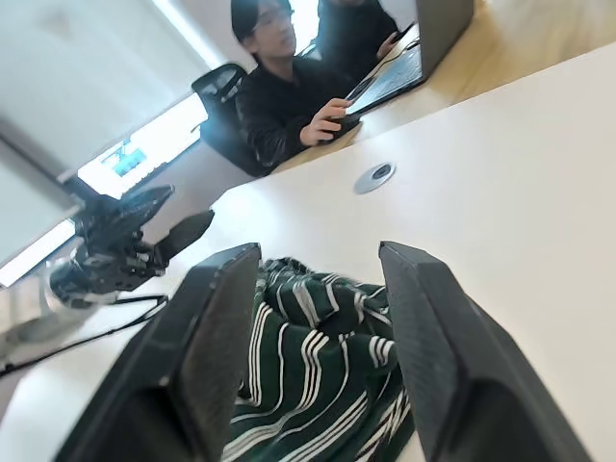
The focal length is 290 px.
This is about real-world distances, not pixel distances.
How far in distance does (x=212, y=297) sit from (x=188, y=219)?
0.846 feet

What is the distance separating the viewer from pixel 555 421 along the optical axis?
0.05 m

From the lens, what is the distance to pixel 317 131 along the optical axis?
732 millimetres

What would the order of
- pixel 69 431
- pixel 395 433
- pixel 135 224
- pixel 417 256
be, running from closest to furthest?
pixel 69 431 → pixel 417 256 → pixel 395 433 → pixel 135 224

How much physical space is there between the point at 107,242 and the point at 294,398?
9.25 inches

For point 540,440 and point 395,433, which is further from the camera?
point 395,433

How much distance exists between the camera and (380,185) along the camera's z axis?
1.127 feet

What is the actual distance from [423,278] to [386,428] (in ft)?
0.37

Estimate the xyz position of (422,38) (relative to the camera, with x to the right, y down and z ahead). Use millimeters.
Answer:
(193, -361, 516)

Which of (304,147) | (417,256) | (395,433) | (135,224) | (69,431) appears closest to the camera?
(69,431)

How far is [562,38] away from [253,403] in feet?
1.72

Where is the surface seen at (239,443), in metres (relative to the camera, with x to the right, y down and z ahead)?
(-0.046, 0.127, 0.185)

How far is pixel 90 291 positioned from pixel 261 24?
0.96 meters

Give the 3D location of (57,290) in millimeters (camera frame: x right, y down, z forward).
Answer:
(-243, 45, 277)

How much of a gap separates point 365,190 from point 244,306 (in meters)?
0.30

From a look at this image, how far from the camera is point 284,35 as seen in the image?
933 millimetres

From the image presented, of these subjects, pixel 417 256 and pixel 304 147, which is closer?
pixel 417 256

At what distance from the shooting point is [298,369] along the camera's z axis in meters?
0.19

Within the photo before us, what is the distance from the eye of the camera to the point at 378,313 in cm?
18.9

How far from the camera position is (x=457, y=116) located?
13.64 inches

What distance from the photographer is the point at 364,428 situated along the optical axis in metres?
0.15

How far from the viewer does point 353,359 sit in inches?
6.98

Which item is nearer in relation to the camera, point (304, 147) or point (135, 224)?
point (135, 224)
